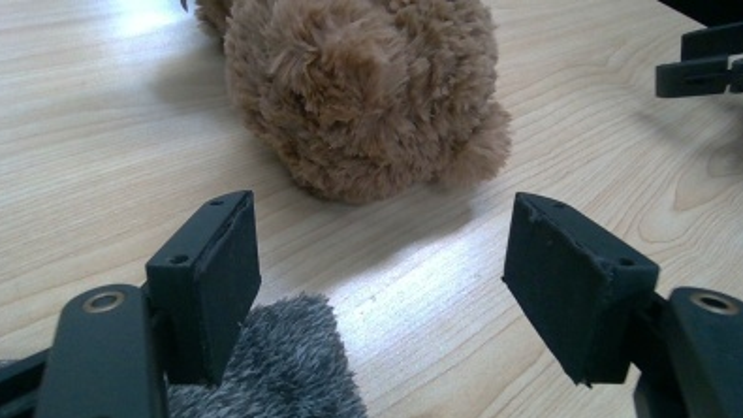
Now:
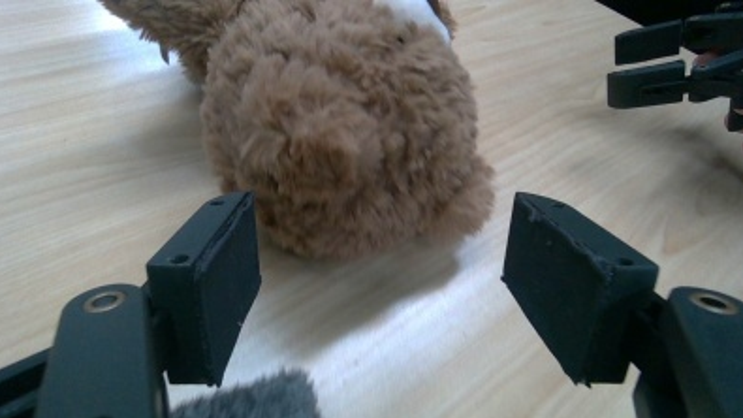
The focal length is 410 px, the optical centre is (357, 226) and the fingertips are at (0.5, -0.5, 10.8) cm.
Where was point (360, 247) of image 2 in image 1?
[379, 182]
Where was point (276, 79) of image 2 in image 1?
out of view
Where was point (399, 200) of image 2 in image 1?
[421, 130]
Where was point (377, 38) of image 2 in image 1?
out of view
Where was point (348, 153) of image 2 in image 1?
[378, 67]
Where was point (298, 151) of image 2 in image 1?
[329, 61]
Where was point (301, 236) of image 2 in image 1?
[323, 166]
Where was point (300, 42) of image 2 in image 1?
out of view
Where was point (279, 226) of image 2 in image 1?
[301, 157]
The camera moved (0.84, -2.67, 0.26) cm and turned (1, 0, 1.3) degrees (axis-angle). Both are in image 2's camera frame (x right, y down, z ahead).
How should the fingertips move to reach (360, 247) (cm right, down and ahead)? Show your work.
Match in image 1: (379, 182)
Lens distortion: small
Corrected for the turn = (379, 182) rotated by (-1, 0, -1.3) degrees = (378, 189)
Disparity in y = 189 - 247 = -58 px
Pixels from centre = 189 - 226 = -37 px
Depth = (focal length * move down - pixels from centre * move ahead) / disparity = (410 * (-2.67) - (-37) * 0.26) / (-58) = (-1094.7 - (-9.62)) / (-58) = -1085.08 / (-58) = 18.7 cm
Right of the camera = (x - centre x) * depth / focal length = (360 - 357) * 18.7 / 410 = 0.1 cm
Down from the camera = (y - centre y) * depth / focal length = (247 - 226) * 18.7 / 410 = 1.0 cm
From the fingertips = (right, down, depth) - fingertips = (0.1, 1.0, 18.7) - (0.5, -0.5, 10.8) = (-0.4, 1.5, 7.9) cm
Is that point where the fingertips would close? no
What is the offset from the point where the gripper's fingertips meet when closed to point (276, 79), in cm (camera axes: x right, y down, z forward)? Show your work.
Match in image 1: out of view, so can't triangulate
Depth by eye ~ 14.1 cm
Right of the camera = (x - centre x) * depth / focal length = (276 - 357) * 14.1 / 410 = -2.8 cm
Down from the camera = (y - centre y) * depth / focal length = (79 - 226) * 14.1 / 410 = -5.1 cm
From the fingertips = (right, down, depth) - fingertips = (-2.8, -5.1, 14.1) - (0.5, -0.5, 10.8) = (-3.3, -4.6, 3.3) cm
Is that point where the fingertips would close? no
